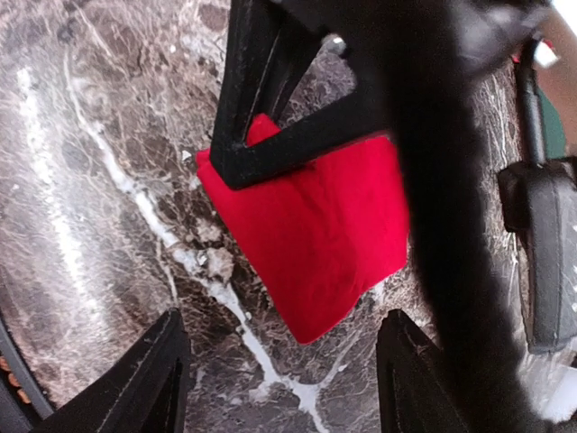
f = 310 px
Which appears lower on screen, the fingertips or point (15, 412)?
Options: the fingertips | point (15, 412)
point (15, 412)
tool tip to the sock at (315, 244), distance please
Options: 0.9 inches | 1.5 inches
1.5 inches
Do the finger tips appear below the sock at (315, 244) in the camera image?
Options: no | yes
yes
